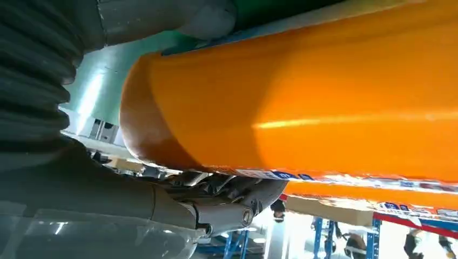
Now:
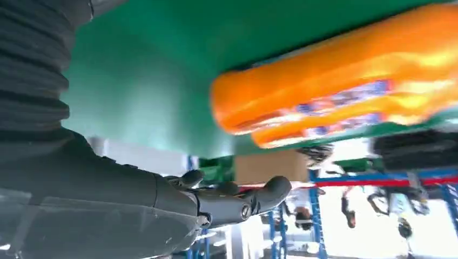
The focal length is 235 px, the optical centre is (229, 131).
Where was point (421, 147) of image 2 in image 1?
out of view
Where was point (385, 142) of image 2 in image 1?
out of view
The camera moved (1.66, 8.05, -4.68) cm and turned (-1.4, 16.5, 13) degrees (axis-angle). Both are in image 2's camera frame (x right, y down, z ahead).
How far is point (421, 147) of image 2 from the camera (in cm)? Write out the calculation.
Match in image 1: out of view, so can't triangulate
Depth by eye ≈ 63.4 cm
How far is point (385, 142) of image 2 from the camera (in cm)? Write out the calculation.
Match in image 1: out of view, so can't triangulate
Depth by eye ≈ 69.1 cm
